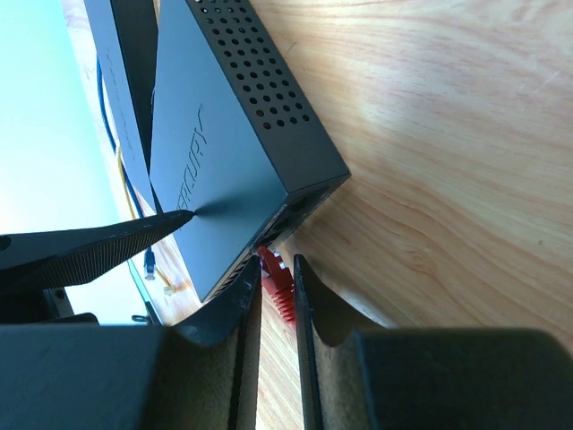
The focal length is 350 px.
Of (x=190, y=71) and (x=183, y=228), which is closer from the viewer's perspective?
(x=190, y=71)

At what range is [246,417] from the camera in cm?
7.8

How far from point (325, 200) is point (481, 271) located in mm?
57

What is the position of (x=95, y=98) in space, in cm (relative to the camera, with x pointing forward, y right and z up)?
(57.3, -31.2, 19.1)

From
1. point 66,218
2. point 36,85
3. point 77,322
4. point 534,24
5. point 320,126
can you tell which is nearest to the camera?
point 534,24

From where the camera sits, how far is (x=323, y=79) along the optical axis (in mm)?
108

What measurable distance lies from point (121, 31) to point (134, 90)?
35mm

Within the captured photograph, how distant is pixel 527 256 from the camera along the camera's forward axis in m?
0.072

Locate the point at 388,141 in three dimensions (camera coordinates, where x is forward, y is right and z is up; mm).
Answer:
(95, 29, 20)

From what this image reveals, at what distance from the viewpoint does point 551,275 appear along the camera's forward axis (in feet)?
0.228

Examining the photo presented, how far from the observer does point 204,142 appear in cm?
13.8

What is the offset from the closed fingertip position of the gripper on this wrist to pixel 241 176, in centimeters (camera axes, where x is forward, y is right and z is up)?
(-3.0, -1.3, 3.3)

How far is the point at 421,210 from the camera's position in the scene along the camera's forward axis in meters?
0.092

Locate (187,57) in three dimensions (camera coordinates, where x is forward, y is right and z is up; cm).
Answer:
(12.8, -3.5, 5.8)

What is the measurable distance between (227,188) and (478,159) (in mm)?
85

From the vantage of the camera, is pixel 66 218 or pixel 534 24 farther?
pixel 66 218

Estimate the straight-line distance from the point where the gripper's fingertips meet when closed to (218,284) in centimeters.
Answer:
5.3

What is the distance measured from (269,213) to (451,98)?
59mm

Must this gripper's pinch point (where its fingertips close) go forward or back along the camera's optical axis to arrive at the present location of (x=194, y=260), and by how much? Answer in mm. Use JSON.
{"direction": "forward", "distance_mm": 57}

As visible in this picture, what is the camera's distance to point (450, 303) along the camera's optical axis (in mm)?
93

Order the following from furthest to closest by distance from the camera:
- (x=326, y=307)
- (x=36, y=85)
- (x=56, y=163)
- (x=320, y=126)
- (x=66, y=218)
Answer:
(x=66, y=218) → (x=56, y=163) → (x=36, y=85) → (x=320, y=126) → (x=326, y=307)

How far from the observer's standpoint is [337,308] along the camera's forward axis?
87 millimetres

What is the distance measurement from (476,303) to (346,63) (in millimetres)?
73

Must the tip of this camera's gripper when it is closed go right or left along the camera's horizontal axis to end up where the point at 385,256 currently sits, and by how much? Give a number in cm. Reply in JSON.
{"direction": "right", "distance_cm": 3.3}

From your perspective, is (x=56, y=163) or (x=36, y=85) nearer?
(x=36, y=85)

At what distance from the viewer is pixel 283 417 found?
237 millimetres
